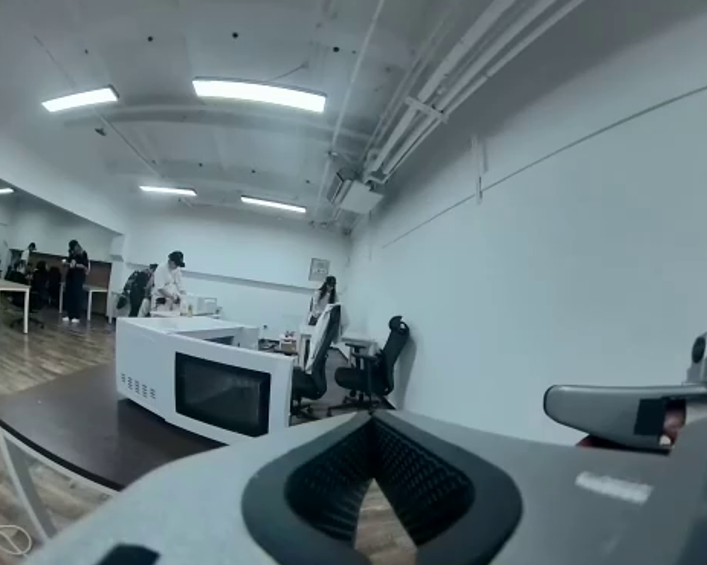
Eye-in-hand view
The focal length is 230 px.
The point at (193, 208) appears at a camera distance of 199.7in.
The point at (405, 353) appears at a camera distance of 95.0in.
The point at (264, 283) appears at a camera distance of 215.2in.
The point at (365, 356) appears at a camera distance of 81.8in.
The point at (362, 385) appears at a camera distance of 82.2in.
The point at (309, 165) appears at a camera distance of 152.5in.
